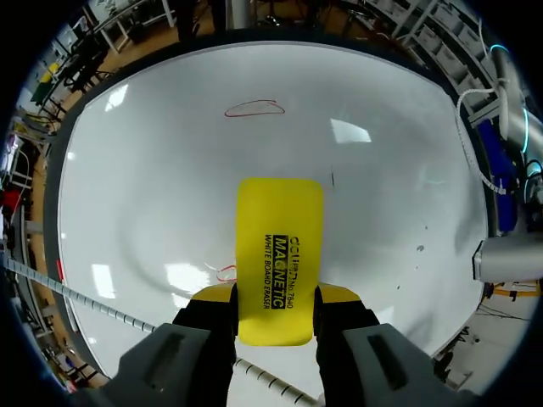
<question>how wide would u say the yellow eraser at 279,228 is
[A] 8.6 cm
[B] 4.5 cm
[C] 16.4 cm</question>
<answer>B</answer>
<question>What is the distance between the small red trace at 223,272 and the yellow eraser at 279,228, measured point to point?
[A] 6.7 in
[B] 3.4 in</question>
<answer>B</answer>
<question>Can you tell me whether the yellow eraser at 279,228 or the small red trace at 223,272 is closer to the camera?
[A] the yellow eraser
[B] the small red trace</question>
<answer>A</answer>
